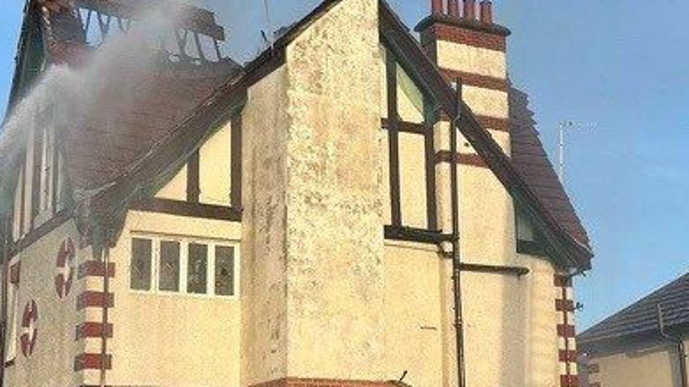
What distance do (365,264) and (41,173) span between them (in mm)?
7780

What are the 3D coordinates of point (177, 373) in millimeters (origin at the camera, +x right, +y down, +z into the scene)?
(-2906, 3140, 22337)

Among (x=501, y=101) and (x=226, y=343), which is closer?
(x=226, y=343)

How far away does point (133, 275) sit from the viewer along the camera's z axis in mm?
22287

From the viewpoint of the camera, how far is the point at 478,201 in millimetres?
25709

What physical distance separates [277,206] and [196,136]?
84.1 inches

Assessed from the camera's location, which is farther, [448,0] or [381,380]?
[448,0]

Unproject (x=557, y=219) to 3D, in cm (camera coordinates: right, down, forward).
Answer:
(466, 56, 2757)

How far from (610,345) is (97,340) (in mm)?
16911

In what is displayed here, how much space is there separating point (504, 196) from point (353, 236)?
4.79 m

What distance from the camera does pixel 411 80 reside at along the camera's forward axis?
25.7 meters

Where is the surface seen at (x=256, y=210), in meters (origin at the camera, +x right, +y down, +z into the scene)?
(-1.58, 0.30, 23.01)

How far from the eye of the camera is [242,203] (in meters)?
23.5

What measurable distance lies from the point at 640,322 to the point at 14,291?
16.3 metres

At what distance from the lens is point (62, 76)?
2597 centimetres

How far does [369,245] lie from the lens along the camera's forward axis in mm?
22685

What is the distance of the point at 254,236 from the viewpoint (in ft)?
75.4

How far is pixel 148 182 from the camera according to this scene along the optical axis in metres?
22.6

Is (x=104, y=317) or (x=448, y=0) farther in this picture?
(x=448, y=0)

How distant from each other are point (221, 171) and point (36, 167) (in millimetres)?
5338

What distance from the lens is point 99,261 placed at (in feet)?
71.7
